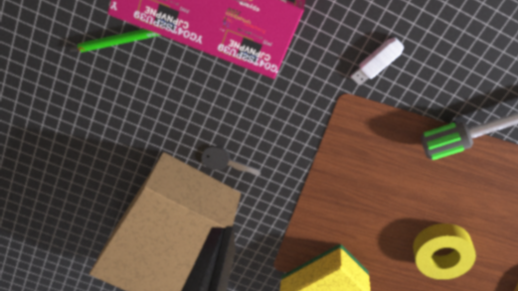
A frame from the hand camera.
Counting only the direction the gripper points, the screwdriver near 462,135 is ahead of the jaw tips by 29 cm.
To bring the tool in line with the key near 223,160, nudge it left.
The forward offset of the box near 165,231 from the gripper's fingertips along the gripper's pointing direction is 26 cm.
